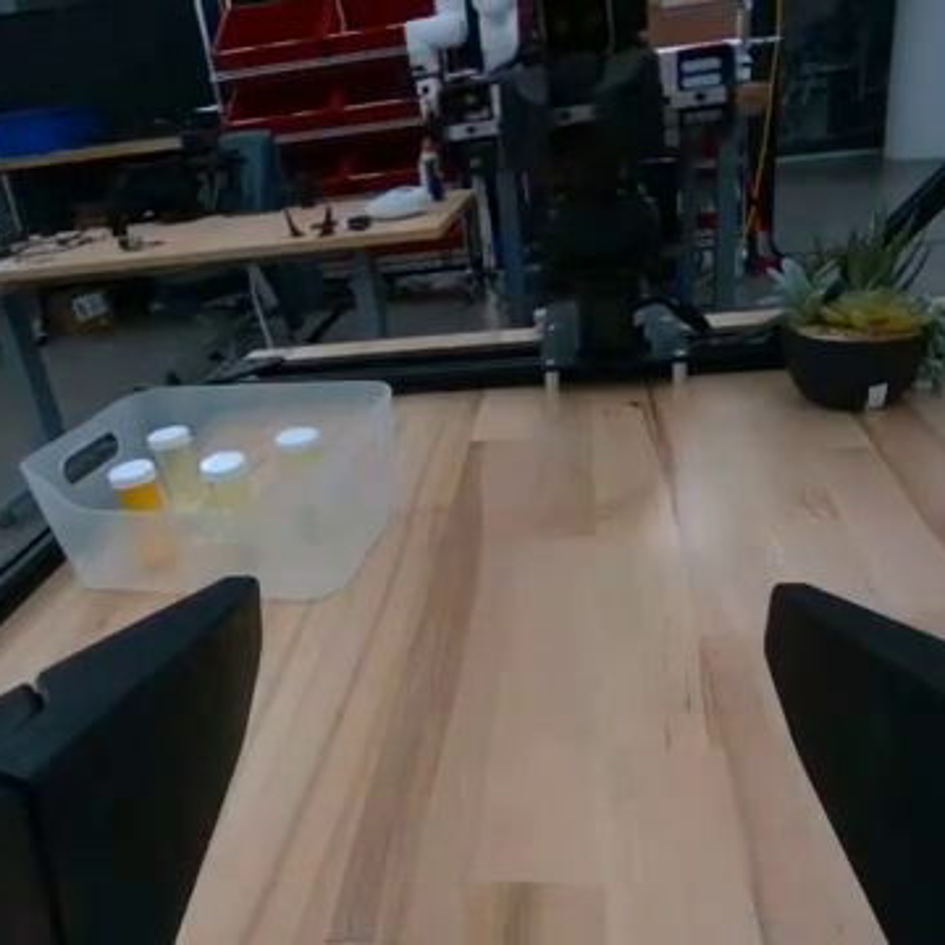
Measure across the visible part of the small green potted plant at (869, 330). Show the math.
Physical span: about 12.2 cm
Edges: (831, 248), (899, 396)
Span in the image = sqrt((899 - 831)^2 + (396 - 248)^2) = 163 px
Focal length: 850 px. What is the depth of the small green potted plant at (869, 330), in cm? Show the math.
Depth = focal length * physical span / span in the image = 850 * 12.2 / 163 = 63.6 cm
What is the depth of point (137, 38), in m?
4.083
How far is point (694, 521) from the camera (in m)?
0.499
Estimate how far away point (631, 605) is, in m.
0.431
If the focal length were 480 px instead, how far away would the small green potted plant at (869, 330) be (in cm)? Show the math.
Depth = focal length * physical span / span in the image = 480 * 12.2 / 163 = 35.9 cm
